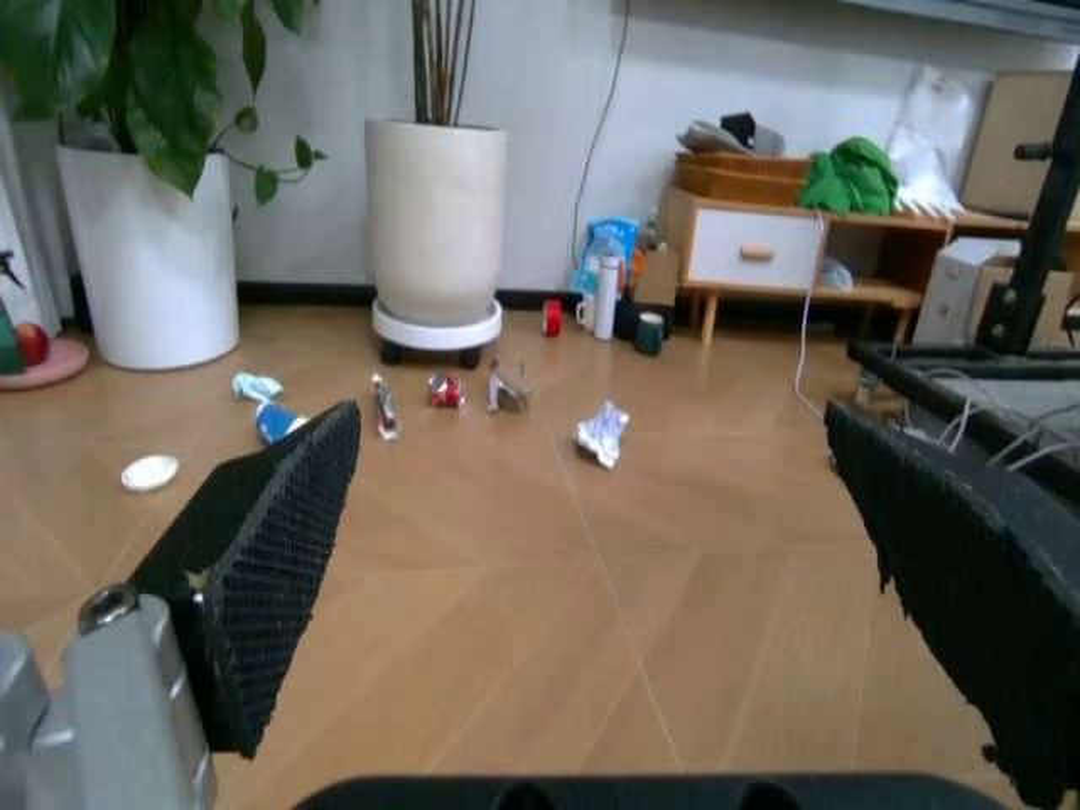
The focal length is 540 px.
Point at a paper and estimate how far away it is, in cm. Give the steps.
Location: (599, 434)
Edge pixels: (587, 456), (623, 412)
Apparent span = √((623 − 587)² + (456 − 412)²) = 57 px
Physical span ≈ 12.8 cm
Depth = focal length × physical span / apparent span = 540 × 12.8 / 57 = 121.3 cm
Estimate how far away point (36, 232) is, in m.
1.39
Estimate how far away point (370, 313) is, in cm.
190.7
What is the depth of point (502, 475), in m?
1.16
